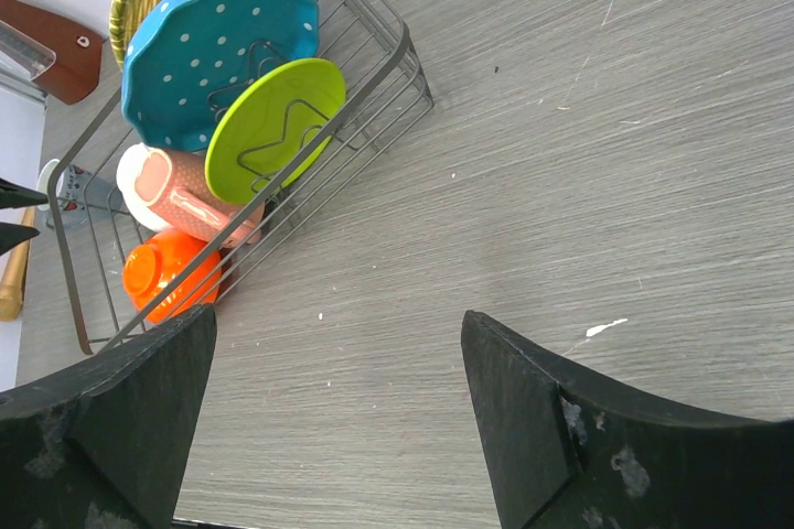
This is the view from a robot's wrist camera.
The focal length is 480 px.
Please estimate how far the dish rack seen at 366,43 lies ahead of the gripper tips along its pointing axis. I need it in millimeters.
391 millimeters.
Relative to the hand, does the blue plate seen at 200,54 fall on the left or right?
Left.
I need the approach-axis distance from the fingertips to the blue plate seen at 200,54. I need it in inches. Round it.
12 inches.
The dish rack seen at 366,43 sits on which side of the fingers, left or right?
Right.
